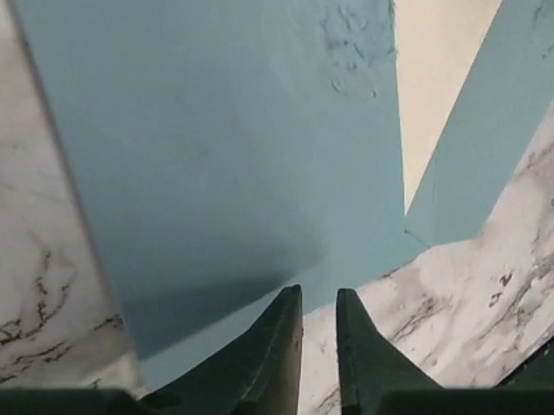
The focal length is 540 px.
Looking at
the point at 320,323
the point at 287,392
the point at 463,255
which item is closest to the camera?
the point at 287,392

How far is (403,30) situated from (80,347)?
0.118 m

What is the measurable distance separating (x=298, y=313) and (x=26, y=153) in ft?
0.228

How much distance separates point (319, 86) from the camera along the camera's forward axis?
13.9 cm

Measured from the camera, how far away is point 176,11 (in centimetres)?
11.4

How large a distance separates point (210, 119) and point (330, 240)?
2.23 inches

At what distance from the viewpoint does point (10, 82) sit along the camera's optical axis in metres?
0.104

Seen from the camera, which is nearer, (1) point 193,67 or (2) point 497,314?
(1) point 193,67

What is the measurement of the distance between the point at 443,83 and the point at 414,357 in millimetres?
128

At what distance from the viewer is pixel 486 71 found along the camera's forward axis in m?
0.174

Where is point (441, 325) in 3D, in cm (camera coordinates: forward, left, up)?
(23.6, -7.5, -5.4)

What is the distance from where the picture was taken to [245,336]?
0.106 metres

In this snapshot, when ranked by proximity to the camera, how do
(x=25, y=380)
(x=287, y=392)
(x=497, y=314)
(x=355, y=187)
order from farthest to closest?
(x=497, y=314), (x=355, y=187), (x=25, y=380), (x=287, y=392)

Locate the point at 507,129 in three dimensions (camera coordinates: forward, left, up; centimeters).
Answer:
(19.7, -8.8, 3.0)

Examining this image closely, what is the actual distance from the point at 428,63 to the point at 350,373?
10.6 centimetres

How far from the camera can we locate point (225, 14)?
11.9cm

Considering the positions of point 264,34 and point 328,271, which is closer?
point 264,34

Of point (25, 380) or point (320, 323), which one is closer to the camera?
point (25, 380)

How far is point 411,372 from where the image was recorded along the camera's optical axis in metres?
0.085

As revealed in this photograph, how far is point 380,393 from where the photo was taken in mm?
74

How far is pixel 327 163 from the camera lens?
0.497ft

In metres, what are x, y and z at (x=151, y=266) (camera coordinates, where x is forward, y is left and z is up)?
(0.138, 0.031, -0.015)

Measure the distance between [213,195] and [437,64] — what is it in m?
0.079
